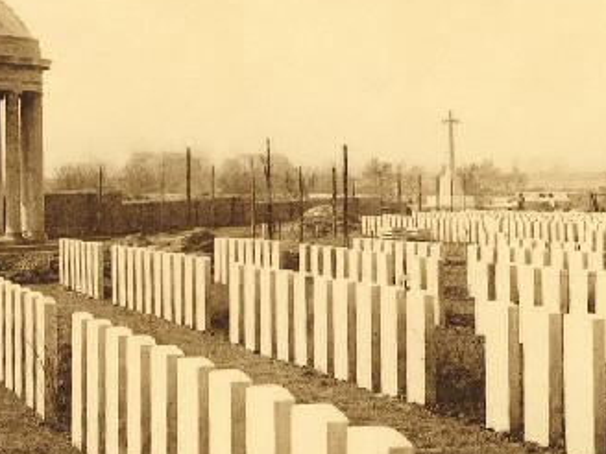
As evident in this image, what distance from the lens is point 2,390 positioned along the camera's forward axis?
12.9 m

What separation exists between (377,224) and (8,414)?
34.6 m

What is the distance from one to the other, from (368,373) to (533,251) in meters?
9.04

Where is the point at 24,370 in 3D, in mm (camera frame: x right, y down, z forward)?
(-2537, 1307, 12247)

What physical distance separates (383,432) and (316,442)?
43 centimetres

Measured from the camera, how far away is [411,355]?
1200 centimetres

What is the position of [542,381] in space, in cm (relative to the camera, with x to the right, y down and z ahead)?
(177, 114, 991)

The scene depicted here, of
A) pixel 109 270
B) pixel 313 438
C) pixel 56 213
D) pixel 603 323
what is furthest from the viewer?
pixel 56 213

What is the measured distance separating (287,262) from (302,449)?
19760 millimetres

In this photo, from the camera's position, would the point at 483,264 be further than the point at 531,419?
Yes

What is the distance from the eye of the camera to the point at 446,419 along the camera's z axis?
11065mm

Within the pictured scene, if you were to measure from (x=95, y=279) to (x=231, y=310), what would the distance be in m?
7.00

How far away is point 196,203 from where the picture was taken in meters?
58.8

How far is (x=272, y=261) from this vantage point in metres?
22.5

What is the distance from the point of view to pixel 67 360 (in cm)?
1319

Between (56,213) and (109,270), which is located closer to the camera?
(109,270)

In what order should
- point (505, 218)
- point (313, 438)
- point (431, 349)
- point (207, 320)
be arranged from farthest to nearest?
1. point (505, 218)
2. point (207, 320)
3. point (431, 349)
4. point (313, 438)

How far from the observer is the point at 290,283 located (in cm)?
1480

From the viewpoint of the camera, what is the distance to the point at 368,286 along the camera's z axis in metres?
12.9

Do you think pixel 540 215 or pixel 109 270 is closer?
pixel 109 270

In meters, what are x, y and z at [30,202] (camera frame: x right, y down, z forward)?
(-6.88, -0.63, 33.98)

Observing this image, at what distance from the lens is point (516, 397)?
10428 millimetres

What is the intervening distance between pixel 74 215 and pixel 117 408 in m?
40.4
